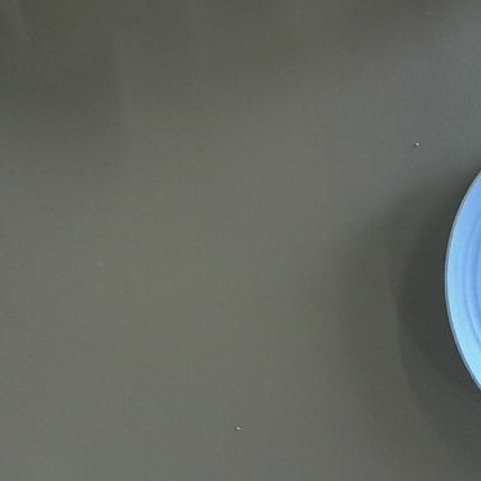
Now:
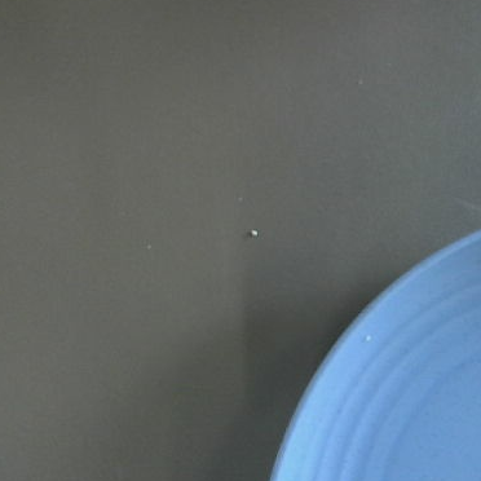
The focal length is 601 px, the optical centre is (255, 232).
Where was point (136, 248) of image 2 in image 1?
[357, 158]
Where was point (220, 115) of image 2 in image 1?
[392, 86]
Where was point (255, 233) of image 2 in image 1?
[417, 144]
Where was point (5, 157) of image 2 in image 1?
[288, 119]
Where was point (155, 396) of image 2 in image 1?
[375, 232]
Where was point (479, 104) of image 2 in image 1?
out of view
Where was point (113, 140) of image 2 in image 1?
[339, 105]
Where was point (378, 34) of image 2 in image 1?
[470, 33]
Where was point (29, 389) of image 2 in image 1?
[312, 233]
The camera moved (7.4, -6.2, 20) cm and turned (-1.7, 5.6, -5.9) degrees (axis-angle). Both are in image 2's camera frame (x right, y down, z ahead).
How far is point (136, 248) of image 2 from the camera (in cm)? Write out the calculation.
Match in image 1: (357, 158)
Lens distortion: small
Without the rotation = (357, 158) rotated by (1.7, -5.6, 5.9) degrees = (306, 149)
Disparity in x = 306 - 136 = 170 px
Pixels from centre = 306 - 255 = 51 px
Depth = (focal length · move right - pixels from centre · move ahead) / disparity = (601 · 7.4 - 51 · 20) / 170 = (4447.4 - 1020) / 170 = 3427.4 / 170 = 20.2 cm
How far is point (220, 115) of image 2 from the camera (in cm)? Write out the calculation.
Match in image 1: (392, 86)
Lens distortion: small
Without the rotation = (392, 86) rotated by (1.7, -5.6, 5.9) degrees = (347, 82)
Disparity in x = 347 - 220 = 127 px
Pixels from centre = 347 - 255 = 92 px
Depth = (focal length · move right - pixels from centre · move ahead) / disparity = (601 · 7.4 - 92 · 20) / 127 = (4447.4 - 1840) / 127 = 2607.4 / 127 = 20.5 cm
